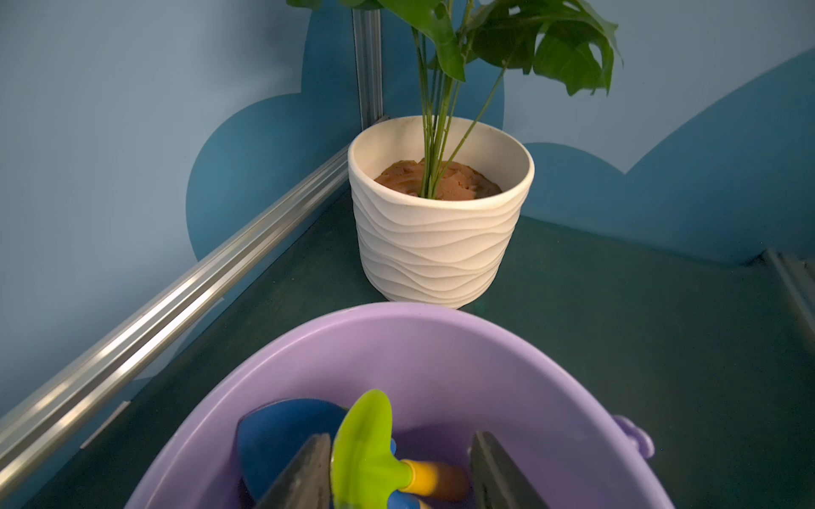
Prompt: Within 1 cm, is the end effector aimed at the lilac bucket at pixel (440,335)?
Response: no

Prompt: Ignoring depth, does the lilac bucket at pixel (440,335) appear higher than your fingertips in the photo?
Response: Yes.

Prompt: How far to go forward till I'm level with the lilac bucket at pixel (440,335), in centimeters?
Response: Approx. 6.7 cm.

